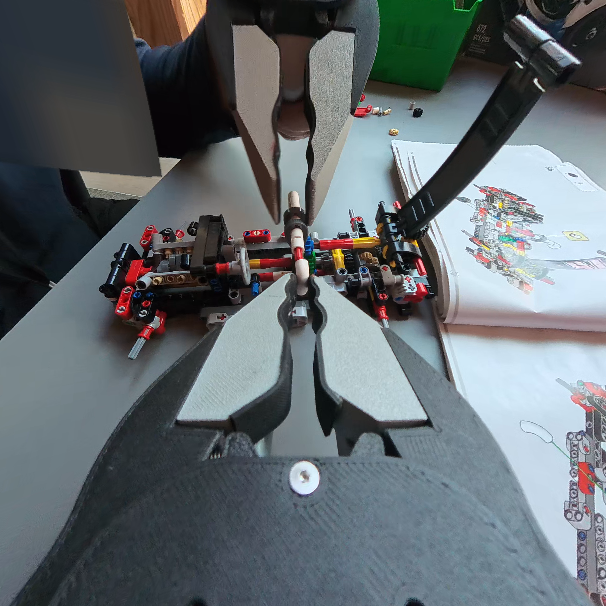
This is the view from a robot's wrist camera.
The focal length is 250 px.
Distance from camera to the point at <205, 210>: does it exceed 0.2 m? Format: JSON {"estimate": true}
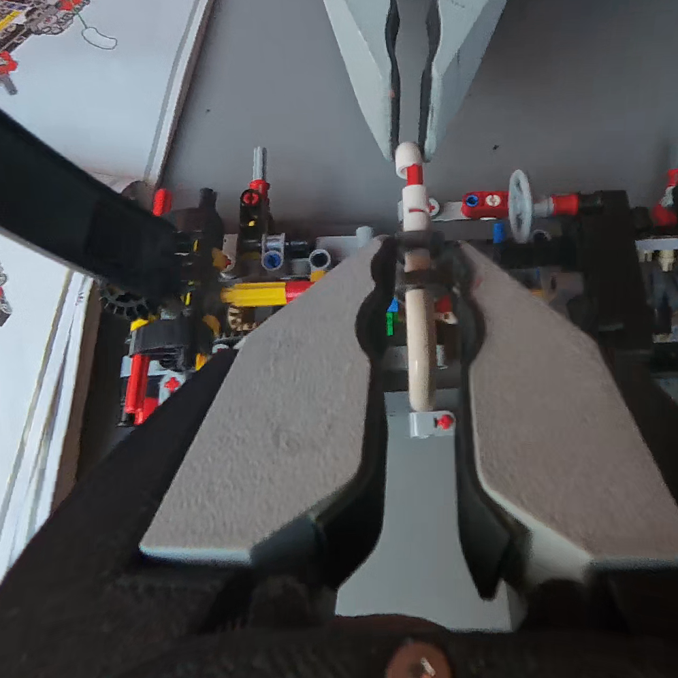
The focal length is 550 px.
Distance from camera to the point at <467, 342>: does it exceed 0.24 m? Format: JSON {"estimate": false}
